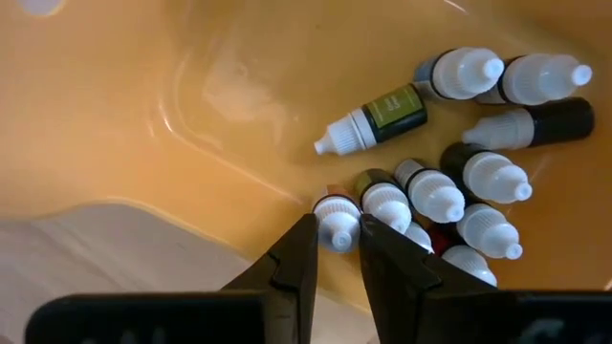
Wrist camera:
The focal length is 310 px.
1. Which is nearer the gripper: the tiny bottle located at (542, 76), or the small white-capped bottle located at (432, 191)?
small white-capped bottle
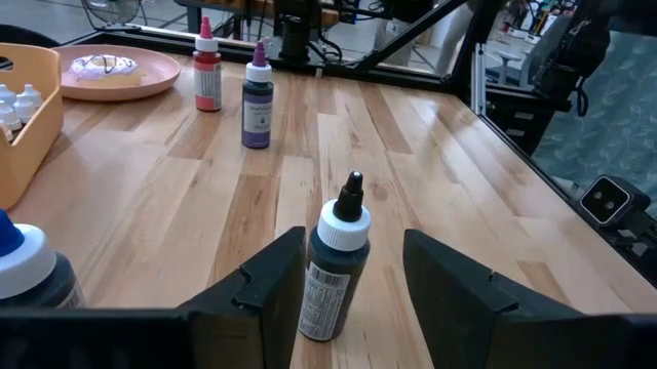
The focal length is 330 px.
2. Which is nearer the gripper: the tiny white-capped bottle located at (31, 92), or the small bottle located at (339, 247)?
small bottle
